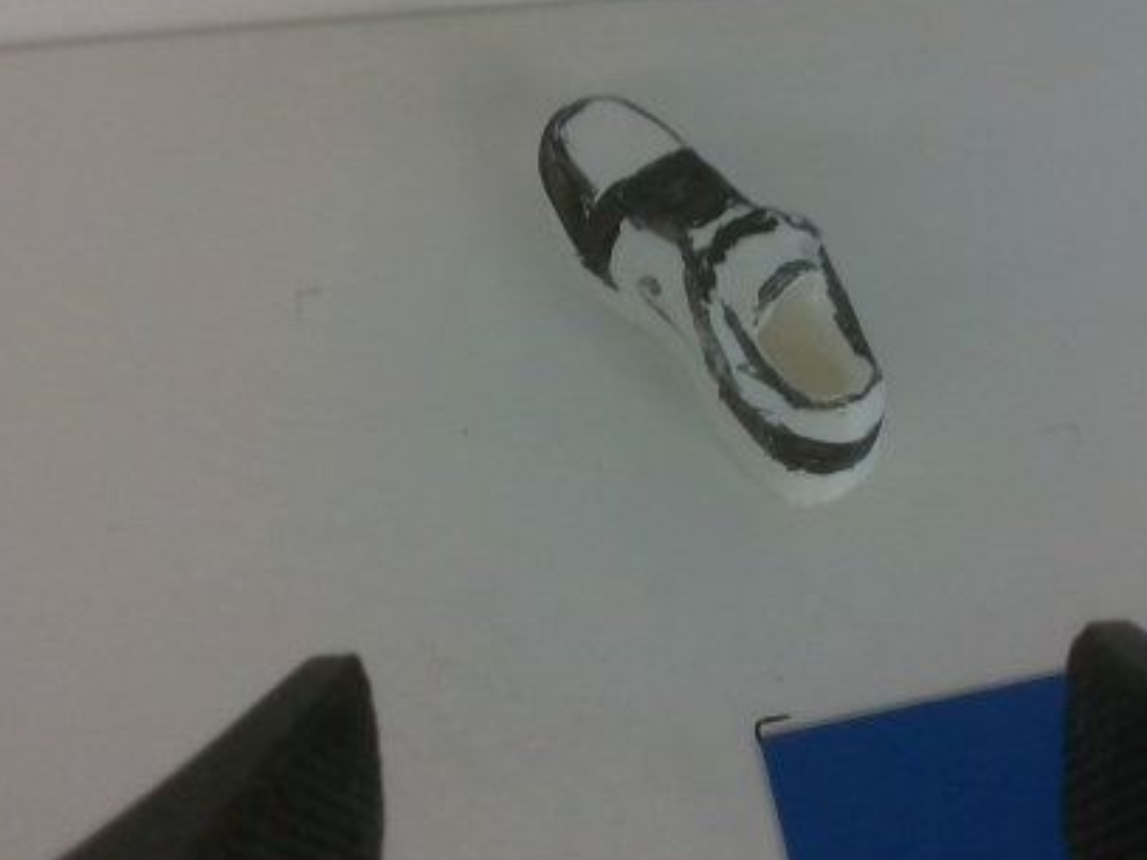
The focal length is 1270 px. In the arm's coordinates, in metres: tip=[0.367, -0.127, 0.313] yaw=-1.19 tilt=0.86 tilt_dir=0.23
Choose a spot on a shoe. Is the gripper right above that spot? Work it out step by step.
Shoe: at (708, 263)
Spot straight below the gripper: below the image
Gap right in the image ≈ 0.036 m
Gap up in the image ≈ 0.188 m
Image right, in the arm's axes = (cos(yaw), sin(yaw)) = (cos(-1.19), sin(-1.19)) = (0.372, -0.928)
Image up, in the arm's axes = (-sin(yaw), cos(yaw)) = (0.928, 0.372)
Move = gap right * image right + gap up * image up = 0.036 * (0.372, -0.928) + 0.188 * (0.928, 0.372) = (0.188, 0.037) m
Target = tip + move = (0.367, -0.127) + (0.188, 0.037) = (0.555, -0.090) m
Distance to move = sqrt(0.188^2 + 0.037^2) = 0.192 m
Lined up (within 0.02 m)? 0.192 >= 0.02, so no
